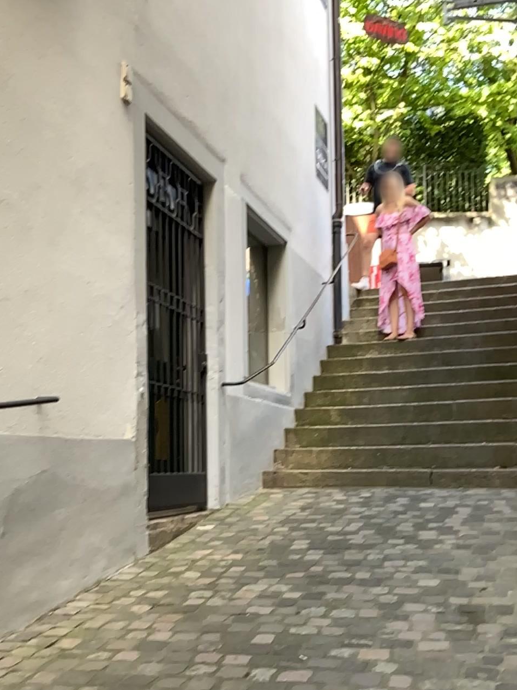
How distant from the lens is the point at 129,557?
415 cm

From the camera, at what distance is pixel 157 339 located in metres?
5.01

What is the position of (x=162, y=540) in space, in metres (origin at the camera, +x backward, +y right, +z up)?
(-4.76, -0.53, -1.07)

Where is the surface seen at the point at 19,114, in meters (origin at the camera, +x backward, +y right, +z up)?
(-3.55, -0.94, 0.90)

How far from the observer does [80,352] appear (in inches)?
154

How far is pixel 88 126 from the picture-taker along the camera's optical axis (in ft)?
13.5

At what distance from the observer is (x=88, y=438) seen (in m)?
3.92

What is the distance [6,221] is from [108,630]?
159 centimetres

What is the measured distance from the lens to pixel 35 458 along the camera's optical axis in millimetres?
3508

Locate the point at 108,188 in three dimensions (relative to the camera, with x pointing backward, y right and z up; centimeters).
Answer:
(-427, -71, 74)

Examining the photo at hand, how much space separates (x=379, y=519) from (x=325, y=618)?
5.68 ft

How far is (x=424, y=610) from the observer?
10.2 ft

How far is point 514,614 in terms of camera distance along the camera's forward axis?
118 inches

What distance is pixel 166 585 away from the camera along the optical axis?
3705 millimetres
